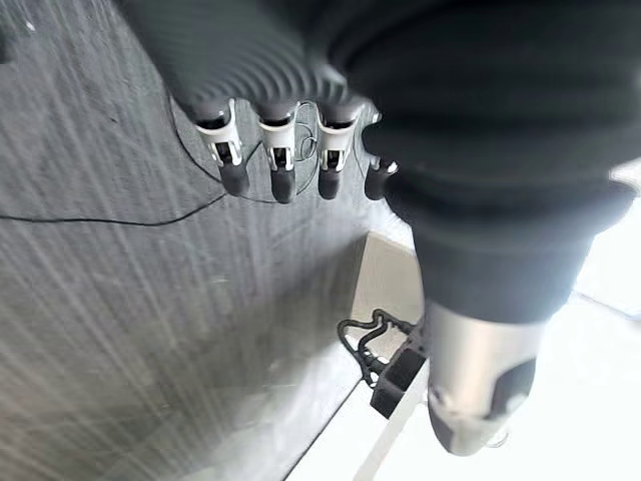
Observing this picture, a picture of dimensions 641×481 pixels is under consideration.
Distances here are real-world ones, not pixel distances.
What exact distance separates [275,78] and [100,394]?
3.854 ft

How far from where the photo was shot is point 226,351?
1.330 meters

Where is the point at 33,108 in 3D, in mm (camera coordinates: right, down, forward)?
(-521, -268, 554)

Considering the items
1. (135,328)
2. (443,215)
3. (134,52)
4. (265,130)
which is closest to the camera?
(443,215)

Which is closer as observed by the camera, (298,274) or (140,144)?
(140,144)

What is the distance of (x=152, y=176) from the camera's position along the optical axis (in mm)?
768

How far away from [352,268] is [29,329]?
1.509 meters

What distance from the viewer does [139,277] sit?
86.2 centimetres

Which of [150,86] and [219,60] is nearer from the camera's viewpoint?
[219,60]

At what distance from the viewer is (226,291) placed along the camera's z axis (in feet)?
3.821

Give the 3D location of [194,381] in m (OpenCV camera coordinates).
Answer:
(-0.522, 0.496, 1.255)

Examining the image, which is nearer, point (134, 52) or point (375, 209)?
point (134, 52)

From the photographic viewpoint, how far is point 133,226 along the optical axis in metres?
0.787

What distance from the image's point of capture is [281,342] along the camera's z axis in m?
1.674

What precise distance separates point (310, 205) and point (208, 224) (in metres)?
0.487

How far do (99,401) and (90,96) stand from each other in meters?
0.847

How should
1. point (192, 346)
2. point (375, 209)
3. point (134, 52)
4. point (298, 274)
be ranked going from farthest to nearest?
point (375, 209), point (298, 274), point (192, 346), point (134, 52)

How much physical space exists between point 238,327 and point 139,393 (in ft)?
1.331

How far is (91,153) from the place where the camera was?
0.654 m

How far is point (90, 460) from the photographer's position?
1.011 meters

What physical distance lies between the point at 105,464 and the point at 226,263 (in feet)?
2.655

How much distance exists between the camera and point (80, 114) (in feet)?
2.002

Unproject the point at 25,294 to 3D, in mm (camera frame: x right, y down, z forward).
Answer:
(-644, 78, 670)
